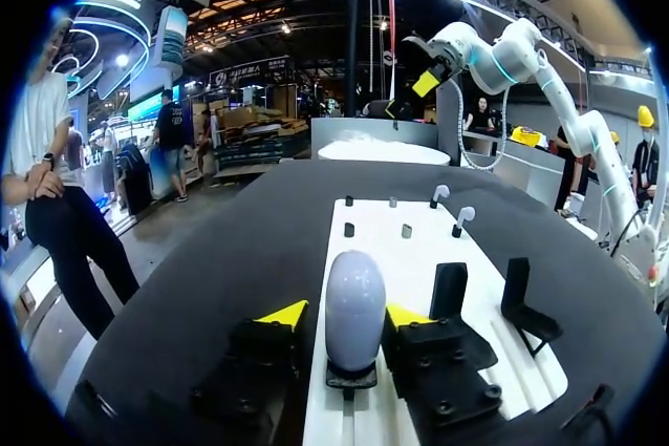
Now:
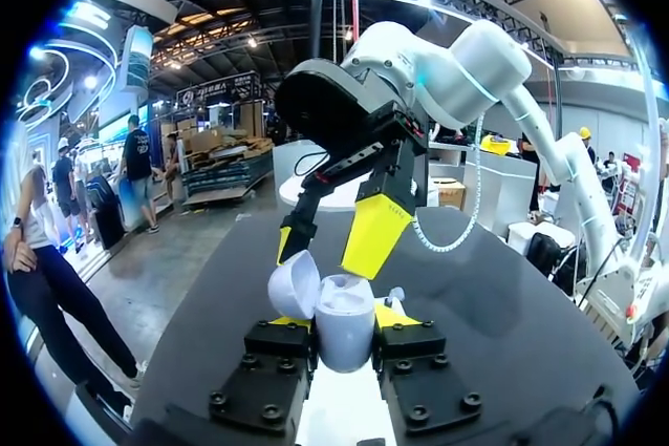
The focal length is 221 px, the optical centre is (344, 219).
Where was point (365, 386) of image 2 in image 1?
[424, 255]
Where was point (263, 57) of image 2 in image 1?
[297, 43]
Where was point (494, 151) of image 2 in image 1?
[524, 142]
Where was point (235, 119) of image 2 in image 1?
[268, 101]
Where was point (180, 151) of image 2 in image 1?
[213, 126]
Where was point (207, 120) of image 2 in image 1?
[239, 101]
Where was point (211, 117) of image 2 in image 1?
[244, 97]
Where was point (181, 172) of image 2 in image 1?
[214, 146]
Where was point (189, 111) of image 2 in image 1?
[222, 92]
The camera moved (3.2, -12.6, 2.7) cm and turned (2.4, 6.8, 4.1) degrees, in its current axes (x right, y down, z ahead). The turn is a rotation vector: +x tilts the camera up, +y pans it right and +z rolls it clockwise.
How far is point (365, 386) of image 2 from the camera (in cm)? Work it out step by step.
In image 1: (424, 255)
Lens distortion: too large to triangulate
Depth by eye ≈ 17.0 cm
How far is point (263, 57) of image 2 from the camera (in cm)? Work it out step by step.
In image 1: (297, 43)
Lens distortion: too large to triangulate
Depth by eye ≈ 424.3 cm
